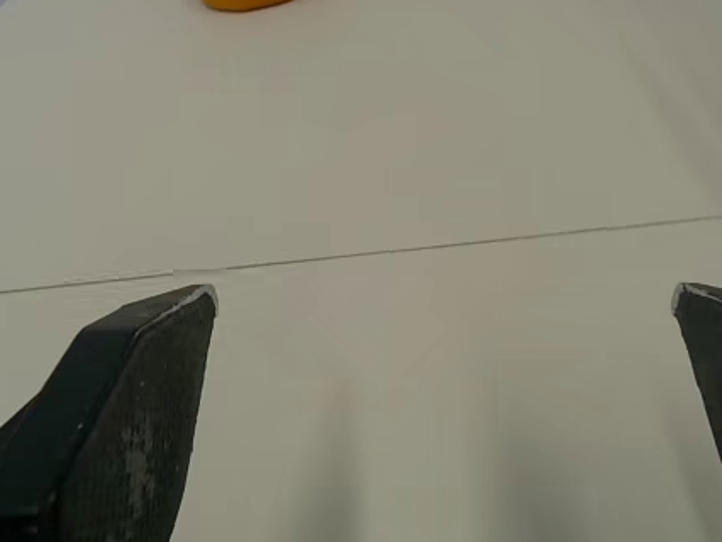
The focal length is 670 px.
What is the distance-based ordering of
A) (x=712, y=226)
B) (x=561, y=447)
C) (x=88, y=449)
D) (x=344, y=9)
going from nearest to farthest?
1. (x=88, y=449)
2. (x=561, y=447)
3. (x=712, y=226)
4. (x=344, y=9)

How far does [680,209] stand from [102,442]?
0.611ft

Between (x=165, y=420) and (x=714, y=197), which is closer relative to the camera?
(x=165, y=420)

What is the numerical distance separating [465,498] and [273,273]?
0.10 metres

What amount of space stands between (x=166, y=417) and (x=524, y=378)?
0.10 m

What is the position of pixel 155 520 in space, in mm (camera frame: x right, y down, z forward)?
(-23, 28, 77)

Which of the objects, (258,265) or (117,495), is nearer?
(117,495)

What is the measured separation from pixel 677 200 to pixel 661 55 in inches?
4.11

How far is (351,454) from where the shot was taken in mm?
154

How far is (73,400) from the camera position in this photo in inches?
2.60

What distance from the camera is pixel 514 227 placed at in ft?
0.68

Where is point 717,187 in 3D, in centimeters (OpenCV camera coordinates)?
(11.4, -2.7, 20.6)

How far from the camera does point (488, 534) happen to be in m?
0.14

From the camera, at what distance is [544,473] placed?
0.14 meters

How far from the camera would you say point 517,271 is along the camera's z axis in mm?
191

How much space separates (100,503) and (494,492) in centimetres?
9.7

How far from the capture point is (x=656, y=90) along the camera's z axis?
254 millimetres

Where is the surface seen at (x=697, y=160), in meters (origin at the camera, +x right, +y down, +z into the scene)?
(0.114, -0.038, 0.218)

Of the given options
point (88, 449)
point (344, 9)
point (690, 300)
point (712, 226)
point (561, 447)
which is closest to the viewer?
point (88, 449)

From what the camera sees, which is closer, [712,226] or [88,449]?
[88,449]

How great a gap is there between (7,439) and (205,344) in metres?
0.04

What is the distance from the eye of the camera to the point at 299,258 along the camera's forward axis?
8.37 inches

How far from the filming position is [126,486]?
0.227 ft
